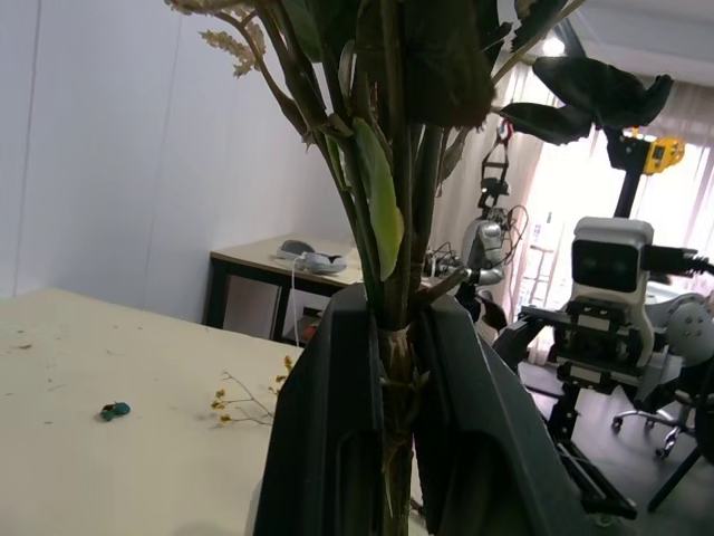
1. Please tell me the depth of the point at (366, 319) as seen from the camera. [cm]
7.5 centimeters
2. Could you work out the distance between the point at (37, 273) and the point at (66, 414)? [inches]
18.1 inches
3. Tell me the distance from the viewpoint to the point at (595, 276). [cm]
27.4 centimeters
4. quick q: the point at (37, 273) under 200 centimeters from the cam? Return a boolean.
true
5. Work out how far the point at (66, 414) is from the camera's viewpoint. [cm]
42.2 centimeters
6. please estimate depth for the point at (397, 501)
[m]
0.084 meters
